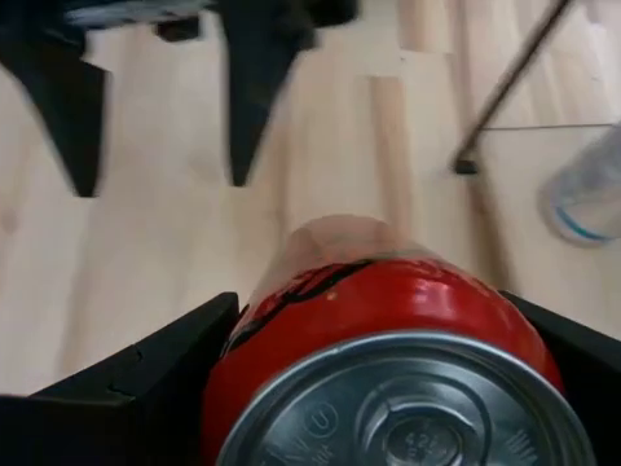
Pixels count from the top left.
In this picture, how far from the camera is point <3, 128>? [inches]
12 inches

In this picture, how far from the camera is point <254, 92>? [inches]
7 inches

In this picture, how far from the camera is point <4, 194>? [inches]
12 inches

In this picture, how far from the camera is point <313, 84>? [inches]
13 inches

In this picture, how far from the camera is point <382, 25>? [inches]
14 inches

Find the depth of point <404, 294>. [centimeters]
6 centimeters

